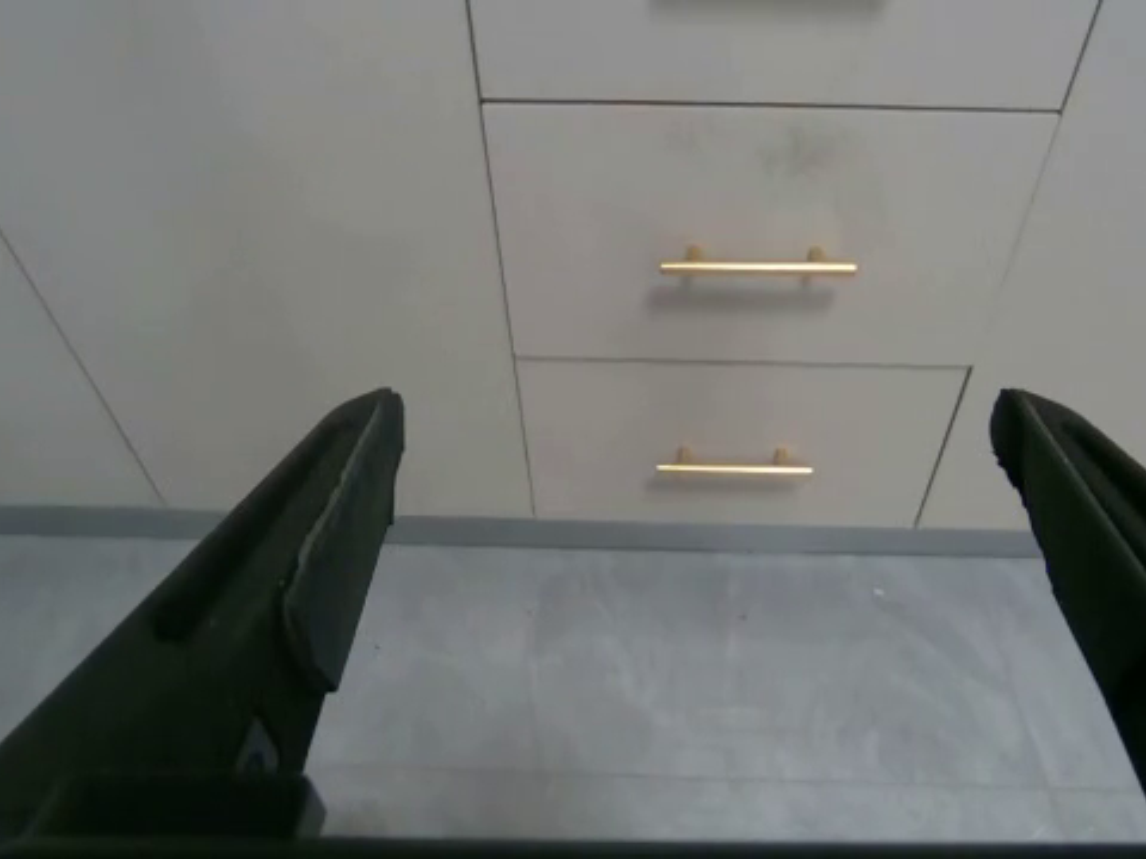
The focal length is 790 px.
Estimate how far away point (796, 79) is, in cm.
54.3
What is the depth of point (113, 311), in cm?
68.6
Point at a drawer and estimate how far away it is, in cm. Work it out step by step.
Position in the image: (896, 189)
Edge pixels: (500, 229), (1013, 239)
Apparent size = √((1013 − 500)² + (239 − 229)²) = 513 px
Physical size ≈ 41.2 cm
Distance = focal length × physical size ÷ apparent size = 790 × 41.2 ÷ 513 = 63.4 cm
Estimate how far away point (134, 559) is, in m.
0.862
